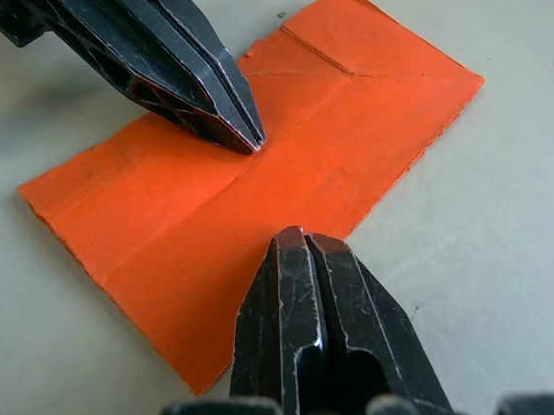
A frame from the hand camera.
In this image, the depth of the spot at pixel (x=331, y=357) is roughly 6 cm.
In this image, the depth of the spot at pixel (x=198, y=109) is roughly 11 cm.
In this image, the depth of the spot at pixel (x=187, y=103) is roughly 10 cm.
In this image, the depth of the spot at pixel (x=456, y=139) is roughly 13 cm.
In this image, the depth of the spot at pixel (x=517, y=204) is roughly 12 cm.
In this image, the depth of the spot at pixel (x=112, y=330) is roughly 9 cm.
